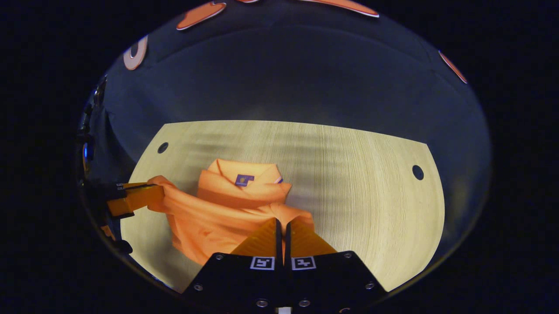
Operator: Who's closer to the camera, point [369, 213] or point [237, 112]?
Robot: point [369, 213]
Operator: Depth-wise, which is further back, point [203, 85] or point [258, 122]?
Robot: point [258, 122]
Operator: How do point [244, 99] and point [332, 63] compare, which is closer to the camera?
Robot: point [332, 63]
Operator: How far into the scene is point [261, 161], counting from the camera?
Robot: 32.1 cm
